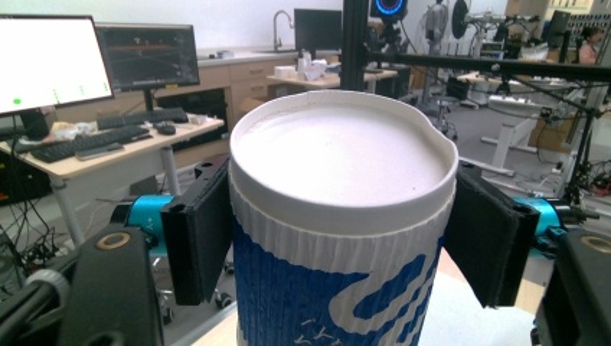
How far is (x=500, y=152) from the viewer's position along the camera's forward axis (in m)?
2.486

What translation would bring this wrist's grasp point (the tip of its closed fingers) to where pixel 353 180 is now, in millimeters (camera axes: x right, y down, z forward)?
(2, -5, -36)

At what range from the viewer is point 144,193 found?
212.2 centimetres

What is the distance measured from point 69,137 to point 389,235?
66.79 inches

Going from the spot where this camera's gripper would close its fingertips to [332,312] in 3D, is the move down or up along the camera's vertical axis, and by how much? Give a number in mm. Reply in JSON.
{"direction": "down", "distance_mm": 26}

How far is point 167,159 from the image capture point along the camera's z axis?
1853mm

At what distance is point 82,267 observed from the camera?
0.193 feet

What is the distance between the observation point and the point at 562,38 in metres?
2.314

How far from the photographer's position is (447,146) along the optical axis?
84 mm

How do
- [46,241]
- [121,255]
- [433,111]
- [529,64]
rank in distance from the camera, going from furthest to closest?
[433,111] → [46,241] → [529,64] → [121,255]

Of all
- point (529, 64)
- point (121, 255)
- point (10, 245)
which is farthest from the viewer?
point (10, 245)

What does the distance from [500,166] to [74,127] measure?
9.482ft

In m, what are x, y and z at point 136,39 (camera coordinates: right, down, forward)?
(-0.850, -0.665, 1.555)

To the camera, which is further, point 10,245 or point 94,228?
point 94,228

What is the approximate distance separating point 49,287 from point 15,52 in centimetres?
161.6

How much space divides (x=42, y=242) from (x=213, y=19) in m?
2.204

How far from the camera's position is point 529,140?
293.5 cm

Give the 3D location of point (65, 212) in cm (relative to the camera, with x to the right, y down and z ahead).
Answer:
(-114.7, 19.2, 148.0)

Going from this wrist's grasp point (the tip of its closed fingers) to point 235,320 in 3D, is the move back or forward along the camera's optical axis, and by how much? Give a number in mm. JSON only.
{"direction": "forward", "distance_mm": 447}

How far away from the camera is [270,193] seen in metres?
0.069

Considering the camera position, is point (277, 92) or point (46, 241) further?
point (277, 92)

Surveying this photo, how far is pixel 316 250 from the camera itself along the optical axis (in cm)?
6.8

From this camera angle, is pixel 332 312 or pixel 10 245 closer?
pixel 332 312

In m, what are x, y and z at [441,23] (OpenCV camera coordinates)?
(1.696, -1.857, 3.880)

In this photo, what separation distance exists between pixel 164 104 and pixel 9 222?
122.3cm

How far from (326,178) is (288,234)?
1.8 centimetres

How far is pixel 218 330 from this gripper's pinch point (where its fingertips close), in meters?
0.531
